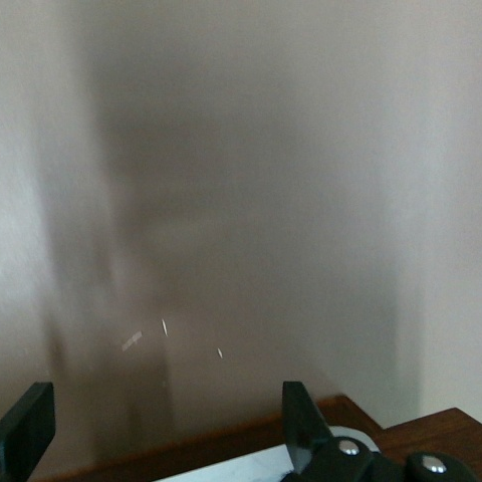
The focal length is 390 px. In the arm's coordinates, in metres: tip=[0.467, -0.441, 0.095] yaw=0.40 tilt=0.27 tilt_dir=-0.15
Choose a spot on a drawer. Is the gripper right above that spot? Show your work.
Drawer: at (270, 442)
Where the gripper would land: (142, 303)
Error right in the picture ≈ 0.082 m
Error up in the picture ≈ -0.103 m
Picture right, in the arm's axes = (cos(yaw), sin(yaw)) = (cos(0.40), sin(0.40)) = (0.921, 0.389)
Picture up, in the arm's axes = (-sin(yaw), cos(yaw)) = (-0.389, 0.921)
Move = error right × picture right + error up × picture up = 0.082 × (0.921, 0.389) + (-0.103) × (-0.389, 0.921) = (0.116, -0.063) m
New position = tip + move = (0.467, -0.441) + (0.116, -0.063) = (0.583, -0.504) m
Distance to move = √(0.116² + (-0.063)²) = 0.132 m
Lined up (within 0.02 m)? 0.132 ≥ 0.02, so no
